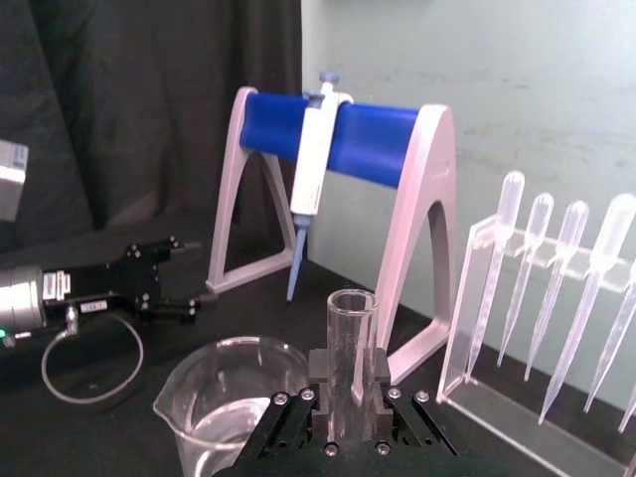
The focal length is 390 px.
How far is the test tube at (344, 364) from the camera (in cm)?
13.9
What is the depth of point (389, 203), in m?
0.916
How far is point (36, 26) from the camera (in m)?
0.595
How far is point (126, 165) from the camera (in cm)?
75.9
